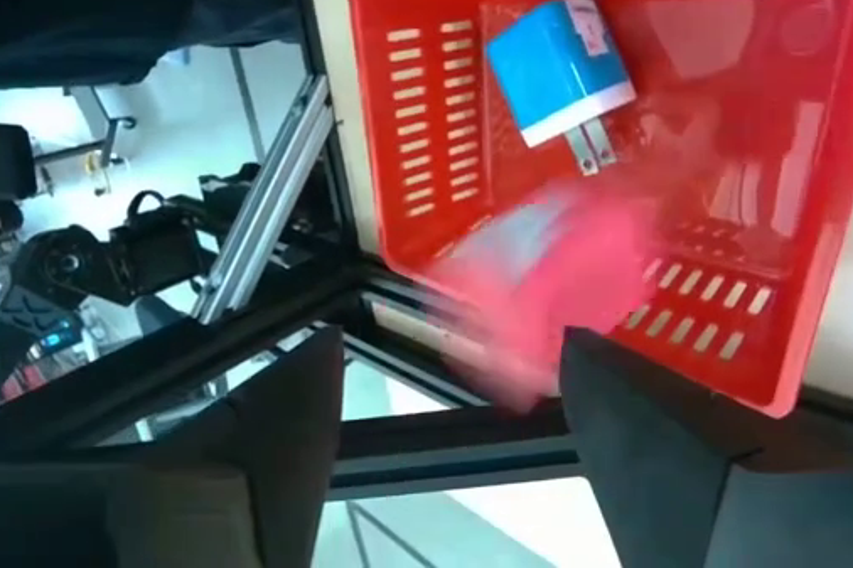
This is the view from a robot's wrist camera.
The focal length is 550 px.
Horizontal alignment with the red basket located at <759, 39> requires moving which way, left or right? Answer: Right.
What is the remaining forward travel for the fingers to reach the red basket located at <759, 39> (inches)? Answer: Approximately 3 inches.
